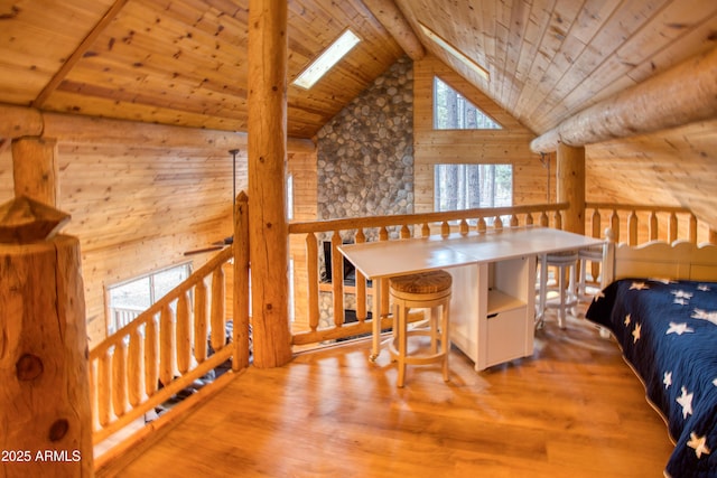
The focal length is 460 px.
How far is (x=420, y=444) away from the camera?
2.11 metres

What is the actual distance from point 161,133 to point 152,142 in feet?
0.44

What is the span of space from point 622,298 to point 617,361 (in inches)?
16.4

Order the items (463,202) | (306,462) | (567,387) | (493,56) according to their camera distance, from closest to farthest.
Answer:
(306,462)
(567,387)
(493,56)
(463,202)

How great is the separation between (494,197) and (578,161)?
3.18 meters

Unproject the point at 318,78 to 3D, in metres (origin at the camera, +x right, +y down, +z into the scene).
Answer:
(-0.55, -2.22, 6.37)

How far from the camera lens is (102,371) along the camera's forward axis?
3064 mm

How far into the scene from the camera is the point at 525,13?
261 cm

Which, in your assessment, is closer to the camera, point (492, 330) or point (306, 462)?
point (306, 462)

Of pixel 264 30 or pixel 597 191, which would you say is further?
pixel 597 191

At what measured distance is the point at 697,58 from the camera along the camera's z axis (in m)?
1.92

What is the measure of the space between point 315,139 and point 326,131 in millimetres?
257

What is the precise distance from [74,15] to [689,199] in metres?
5.13

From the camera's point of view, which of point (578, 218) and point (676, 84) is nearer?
point (676, 84)

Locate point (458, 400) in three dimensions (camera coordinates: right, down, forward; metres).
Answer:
(0.54, 0.88, 2.49)

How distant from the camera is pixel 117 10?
313 cm

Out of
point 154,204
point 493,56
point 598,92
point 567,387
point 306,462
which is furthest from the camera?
point 154,204

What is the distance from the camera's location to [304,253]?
8586mm

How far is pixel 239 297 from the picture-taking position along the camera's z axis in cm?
289

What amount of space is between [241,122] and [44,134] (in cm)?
255

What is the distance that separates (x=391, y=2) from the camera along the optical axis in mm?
5070

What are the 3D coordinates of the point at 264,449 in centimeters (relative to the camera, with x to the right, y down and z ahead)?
(-43, 96, 210)

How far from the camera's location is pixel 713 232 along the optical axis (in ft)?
14.7
